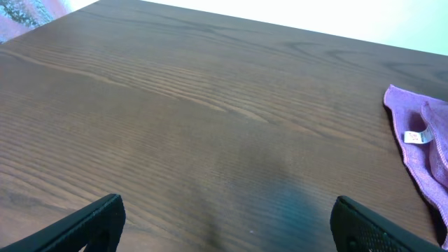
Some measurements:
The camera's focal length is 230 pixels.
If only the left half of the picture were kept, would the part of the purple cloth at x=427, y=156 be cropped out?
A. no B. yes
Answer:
B. yes
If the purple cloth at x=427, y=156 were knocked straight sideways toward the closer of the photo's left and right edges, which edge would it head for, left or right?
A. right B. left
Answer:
A. right
